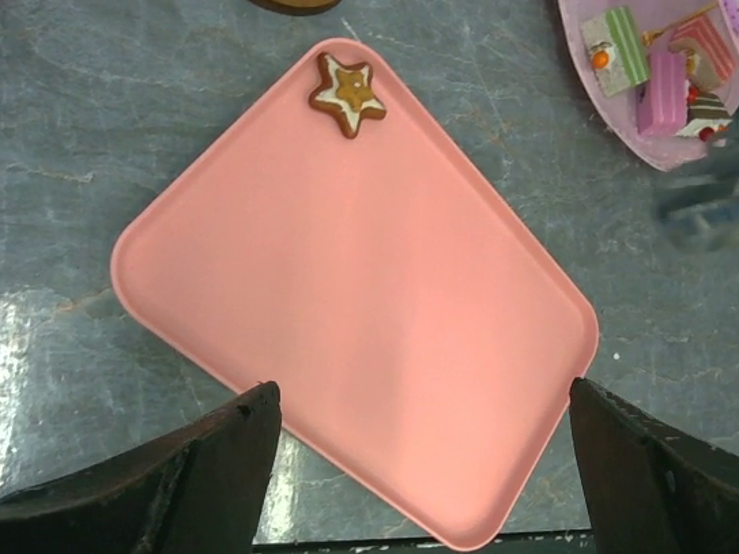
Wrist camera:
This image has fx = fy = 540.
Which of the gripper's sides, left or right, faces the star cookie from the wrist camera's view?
Left
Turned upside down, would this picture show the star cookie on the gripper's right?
Yes
